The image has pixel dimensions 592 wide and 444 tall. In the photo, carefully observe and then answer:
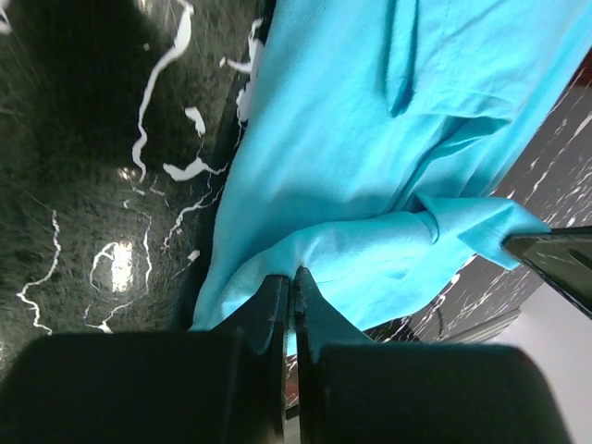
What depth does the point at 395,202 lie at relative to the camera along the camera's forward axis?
7.91 inches

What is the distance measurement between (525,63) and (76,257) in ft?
0.670

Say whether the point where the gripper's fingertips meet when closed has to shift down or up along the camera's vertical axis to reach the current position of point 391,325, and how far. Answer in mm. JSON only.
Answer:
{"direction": "down", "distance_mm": 89}

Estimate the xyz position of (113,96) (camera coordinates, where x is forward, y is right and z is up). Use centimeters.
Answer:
(10.9, -5.6, 3.9)

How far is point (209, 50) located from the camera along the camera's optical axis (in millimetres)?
113

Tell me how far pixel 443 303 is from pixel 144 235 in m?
0.380

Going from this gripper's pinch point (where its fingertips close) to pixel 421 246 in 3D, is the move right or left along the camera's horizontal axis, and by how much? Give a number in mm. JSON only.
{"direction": "right", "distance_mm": 70}

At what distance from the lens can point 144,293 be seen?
17.1 cm

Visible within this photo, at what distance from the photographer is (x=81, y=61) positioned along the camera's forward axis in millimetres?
99

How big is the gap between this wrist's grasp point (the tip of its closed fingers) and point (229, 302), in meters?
0.031

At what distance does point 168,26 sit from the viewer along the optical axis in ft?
0.340

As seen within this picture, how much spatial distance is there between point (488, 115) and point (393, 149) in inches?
1.76

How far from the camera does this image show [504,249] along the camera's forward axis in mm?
238

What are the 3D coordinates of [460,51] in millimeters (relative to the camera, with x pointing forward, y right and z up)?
(138, 63, 67)

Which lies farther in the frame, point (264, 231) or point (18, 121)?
point (264, 231)

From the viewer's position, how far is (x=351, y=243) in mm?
171

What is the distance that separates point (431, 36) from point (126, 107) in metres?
0.109

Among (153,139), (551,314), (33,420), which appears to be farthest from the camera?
(551,314)

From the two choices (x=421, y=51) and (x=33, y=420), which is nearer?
(x=33, y=420)

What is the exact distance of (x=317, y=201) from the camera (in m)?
0.167

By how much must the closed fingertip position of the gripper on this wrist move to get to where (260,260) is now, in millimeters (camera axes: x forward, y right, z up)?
(-1, -13, 5)

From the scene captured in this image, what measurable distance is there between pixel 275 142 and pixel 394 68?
2.11 inches

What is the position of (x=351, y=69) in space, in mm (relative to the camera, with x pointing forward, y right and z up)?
(135, 20, 58)

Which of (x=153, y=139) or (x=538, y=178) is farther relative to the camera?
(x=538, y=178)

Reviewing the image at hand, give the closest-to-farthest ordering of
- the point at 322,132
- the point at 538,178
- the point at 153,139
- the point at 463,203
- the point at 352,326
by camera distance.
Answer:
the point at 352,326 → the point at 153,139 → the point at 322,132 → the point at 463,203 → the point at 538,178

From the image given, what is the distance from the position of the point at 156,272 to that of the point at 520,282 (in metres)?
0.583

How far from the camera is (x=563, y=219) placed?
0.451 meters
